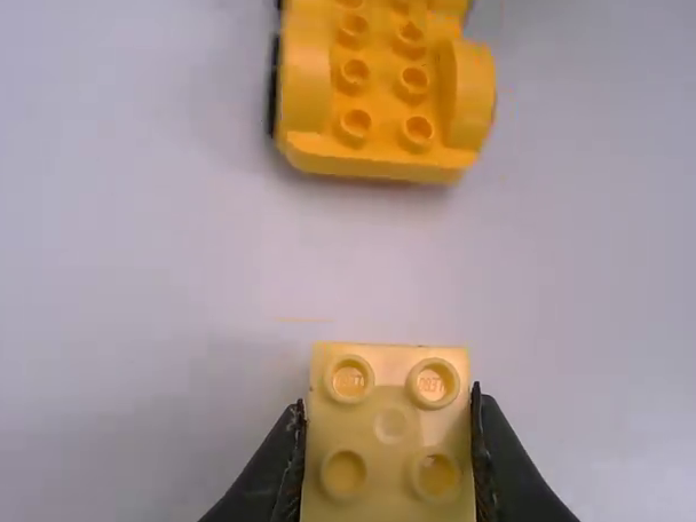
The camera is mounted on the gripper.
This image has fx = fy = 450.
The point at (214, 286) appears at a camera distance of twelve centimetres.
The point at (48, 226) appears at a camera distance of eleven centimetres.
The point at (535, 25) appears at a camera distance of seventeen centimetres.
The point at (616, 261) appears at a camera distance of fourteen centimetres.
